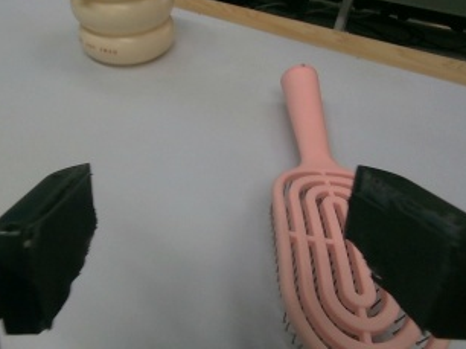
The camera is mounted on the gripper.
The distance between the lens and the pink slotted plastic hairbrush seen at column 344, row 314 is 143 millimeters.
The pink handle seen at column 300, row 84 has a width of 21 millimeters.
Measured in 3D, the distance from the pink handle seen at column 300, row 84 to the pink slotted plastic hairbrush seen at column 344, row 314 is 174 millimeters.
